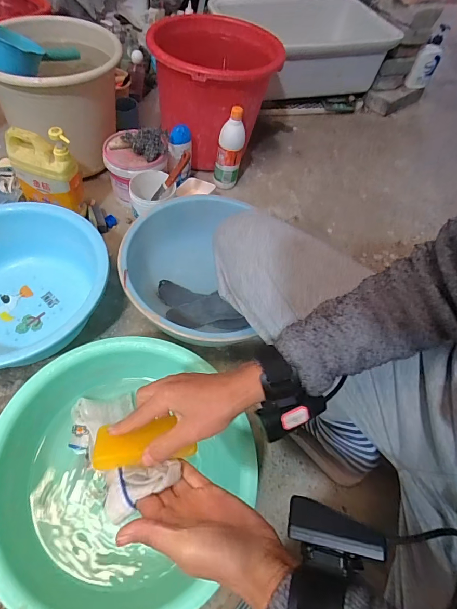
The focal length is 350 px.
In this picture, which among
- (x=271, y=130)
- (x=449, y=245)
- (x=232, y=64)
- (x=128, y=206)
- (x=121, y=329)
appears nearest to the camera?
(x=449, y=245)

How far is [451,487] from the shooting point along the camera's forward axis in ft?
1.15

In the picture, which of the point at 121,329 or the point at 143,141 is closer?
the point at 121,329

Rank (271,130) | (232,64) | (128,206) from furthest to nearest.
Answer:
(271,130)
(232,64)
(128,206)

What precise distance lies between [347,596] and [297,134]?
1225 mm

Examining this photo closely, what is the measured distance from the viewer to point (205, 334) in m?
0.60

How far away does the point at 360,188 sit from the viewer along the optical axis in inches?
43.75

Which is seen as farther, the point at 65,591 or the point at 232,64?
the point at 232,64

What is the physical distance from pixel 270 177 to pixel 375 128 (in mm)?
546

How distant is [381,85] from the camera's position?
1.32m

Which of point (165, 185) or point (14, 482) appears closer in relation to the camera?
point (14, 482)

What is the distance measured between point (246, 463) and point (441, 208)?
0.97 m

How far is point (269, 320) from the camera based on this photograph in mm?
494

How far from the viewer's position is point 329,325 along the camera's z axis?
340mm

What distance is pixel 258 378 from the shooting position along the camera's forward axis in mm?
342

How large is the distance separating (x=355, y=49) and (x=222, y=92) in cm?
67.0

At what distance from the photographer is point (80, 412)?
1.923ft

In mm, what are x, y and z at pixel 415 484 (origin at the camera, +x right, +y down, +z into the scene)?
(198, 193, 411)

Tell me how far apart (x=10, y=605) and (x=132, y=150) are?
81.7 centimetres

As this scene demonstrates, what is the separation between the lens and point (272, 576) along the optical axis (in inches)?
10.46

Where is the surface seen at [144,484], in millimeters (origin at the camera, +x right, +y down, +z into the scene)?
(-77, 162, 321)

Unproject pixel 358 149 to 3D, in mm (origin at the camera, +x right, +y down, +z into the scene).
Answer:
(431, -523, 1218)

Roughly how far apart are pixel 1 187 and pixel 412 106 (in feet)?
4.94
